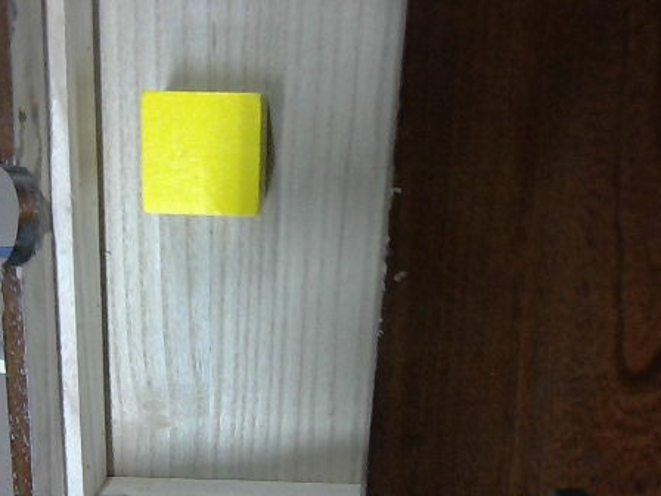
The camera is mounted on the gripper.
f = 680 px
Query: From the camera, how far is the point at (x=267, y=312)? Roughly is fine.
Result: 34 centimeters.
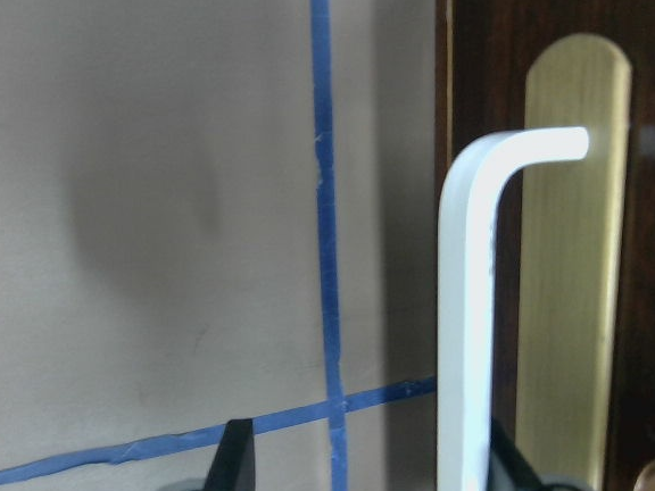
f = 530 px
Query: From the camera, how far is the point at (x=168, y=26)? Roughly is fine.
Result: 23 centimeters.
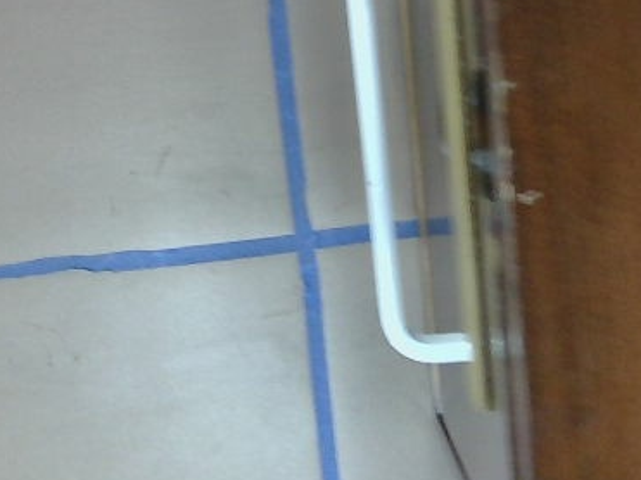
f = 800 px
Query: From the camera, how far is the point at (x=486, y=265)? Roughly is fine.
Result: 25 centimeters.
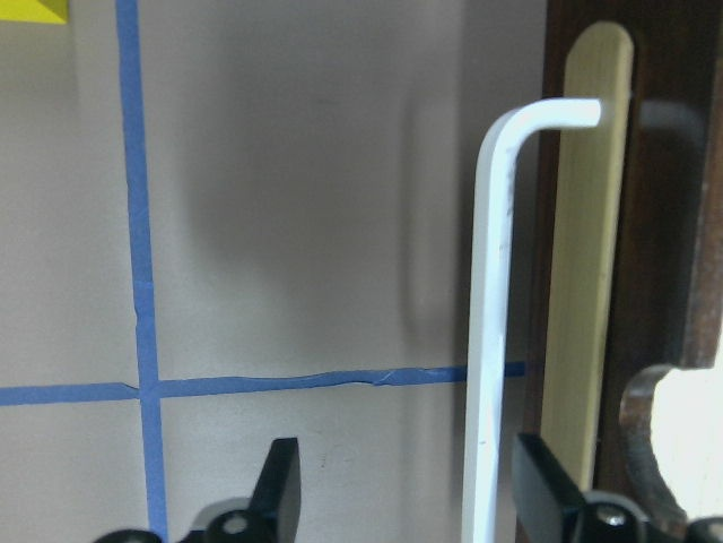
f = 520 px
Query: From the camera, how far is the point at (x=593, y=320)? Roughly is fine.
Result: 15 centimeters.
